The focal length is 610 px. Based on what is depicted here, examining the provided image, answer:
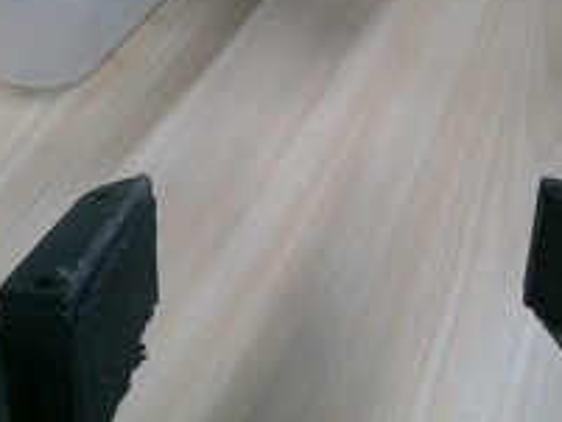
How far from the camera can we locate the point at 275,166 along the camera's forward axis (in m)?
0.198

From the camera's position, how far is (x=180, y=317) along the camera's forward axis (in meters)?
0.170

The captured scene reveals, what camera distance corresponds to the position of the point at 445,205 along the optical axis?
7.88 inches

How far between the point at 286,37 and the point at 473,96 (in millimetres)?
74

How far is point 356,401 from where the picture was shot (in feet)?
0.542

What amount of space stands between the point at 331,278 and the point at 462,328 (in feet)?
0.136

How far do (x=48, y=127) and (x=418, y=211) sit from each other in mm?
122

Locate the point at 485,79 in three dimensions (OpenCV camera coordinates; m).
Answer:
(0.079, -0.051, 0.231)

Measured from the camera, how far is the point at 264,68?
0.717 feet

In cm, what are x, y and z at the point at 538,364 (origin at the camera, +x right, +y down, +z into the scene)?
(7.5, 4.5, 17.7)

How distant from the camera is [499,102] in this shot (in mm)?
226

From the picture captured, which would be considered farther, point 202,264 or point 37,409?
point 202,264

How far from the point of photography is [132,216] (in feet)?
0.285

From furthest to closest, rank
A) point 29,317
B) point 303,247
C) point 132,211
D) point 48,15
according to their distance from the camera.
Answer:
point 303,247, point 48,15, point 132,211, point 29,317

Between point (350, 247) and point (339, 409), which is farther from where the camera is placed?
point (350, 247)

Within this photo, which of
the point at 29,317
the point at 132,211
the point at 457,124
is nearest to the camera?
the point at 29,317

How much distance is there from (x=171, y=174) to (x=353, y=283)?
0.216 feet

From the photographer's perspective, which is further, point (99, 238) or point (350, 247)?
point (350, 247)

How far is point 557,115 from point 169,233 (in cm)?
15.2

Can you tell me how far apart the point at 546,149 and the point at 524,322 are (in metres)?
0.070

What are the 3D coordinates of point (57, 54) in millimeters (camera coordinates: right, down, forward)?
(-66, -47, 179)

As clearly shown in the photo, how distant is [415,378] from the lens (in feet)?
0.559

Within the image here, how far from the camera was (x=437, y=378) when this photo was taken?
0.171 metres
